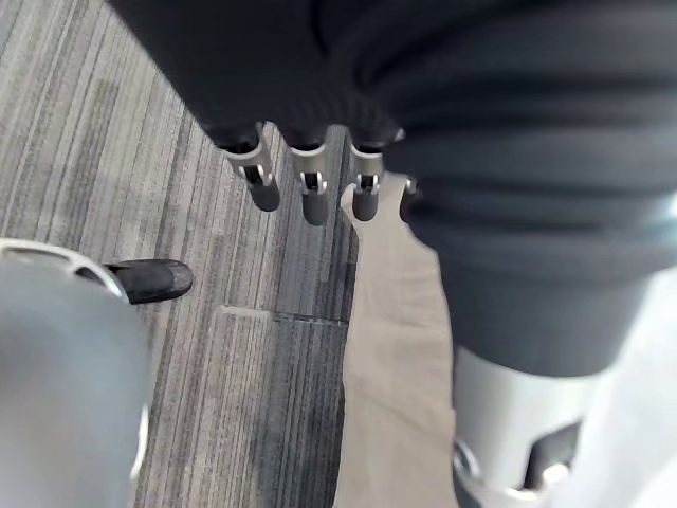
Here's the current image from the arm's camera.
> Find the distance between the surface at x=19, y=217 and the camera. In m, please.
0.427m
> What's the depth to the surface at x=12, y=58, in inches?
17.1in
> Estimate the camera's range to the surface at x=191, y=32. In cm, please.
6.0cm
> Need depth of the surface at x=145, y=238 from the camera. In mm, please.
485mm
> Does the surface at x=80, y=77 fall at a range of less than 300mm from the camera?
no
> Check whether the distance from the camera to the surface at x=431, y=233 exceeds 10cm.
no
